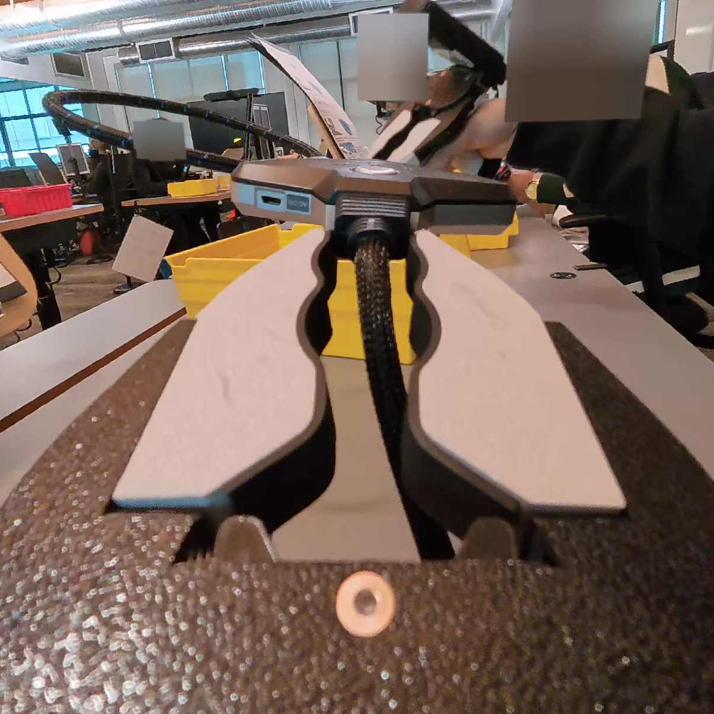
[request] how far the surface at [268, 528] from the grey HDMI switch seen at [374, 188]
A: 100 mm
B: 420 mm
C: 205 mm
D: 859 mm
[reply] A: 100 mm
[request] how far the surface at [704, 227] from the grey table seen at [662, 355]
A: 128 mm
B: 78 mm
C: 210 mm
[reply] A: 128 mm
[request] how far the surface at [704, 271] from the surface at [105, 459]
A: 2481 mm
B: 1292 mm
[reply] B: 1292 mm
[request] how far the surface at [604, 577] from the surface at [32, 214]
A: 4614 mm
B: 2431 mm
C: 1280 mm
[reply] B: 2431 mm
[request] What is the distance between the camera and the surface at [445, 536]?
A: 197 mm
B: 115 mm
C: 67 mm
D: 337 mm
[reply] B: 115 mm
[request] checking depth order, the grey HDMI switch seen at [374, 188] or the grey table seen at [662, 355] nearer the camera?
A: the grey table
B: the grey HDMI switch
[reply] B: the grey HDMI switch
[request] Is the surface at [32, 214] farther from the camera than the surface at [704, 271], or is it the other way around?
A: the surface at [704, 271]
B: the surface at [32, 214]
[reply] B: the surface at [32, 214]
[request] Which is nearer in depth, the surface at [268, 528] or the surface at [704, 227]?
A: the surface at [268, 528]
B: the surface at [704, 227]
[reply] A: the surface at [268, 528]
